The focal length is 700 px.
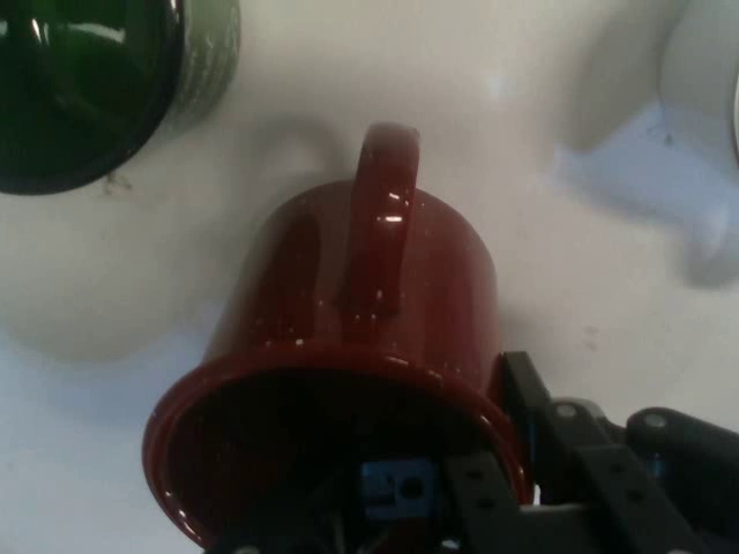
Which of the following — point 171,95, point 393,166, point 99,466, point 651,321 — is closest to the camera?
point 393,166

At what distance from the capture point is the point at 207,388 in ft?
0.455

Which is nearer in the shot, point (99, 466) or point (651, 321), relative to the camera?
point (651, 321)

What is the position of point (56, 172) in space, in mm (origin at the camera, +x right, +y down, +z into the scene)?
(-86, -28, 192)

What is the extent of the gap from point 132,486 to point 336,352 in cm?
21.3

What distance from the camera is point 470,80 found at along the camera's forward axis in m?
0.236

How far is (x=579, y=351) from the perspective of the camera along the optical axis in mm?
263

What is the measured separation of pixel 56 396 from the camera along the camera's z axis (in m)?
0.293

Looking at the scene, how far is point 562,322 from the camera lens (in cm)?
26.0

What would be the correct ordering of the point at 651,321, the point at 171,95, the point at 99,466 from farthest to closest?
the point at 99,466
the point at 651,321
the point at 171,95

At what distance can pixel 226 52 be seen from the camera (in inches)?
8.87

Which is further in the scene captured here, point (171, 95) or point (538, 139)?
point (538, 139)

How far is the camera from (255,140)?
25.0 cm

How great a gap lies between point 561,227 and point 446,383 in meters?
0.132

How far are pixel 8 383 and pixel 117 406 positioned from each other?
46mm

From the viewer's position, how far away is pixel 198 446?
0.174 metres

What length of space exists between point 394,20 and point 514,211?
7.7 cm

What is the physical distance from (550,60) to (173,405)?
0.165 m

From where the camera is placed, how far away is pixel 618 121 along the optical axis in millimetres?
235

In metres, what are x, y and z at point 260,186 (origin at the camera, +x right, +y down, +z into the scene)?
(-0.040, -0.033, 0.255)

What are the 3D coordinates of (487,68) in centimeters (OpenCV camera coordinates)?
(3.9, -6.9, 23.4)

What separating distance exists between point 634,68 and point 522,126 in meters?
0.039
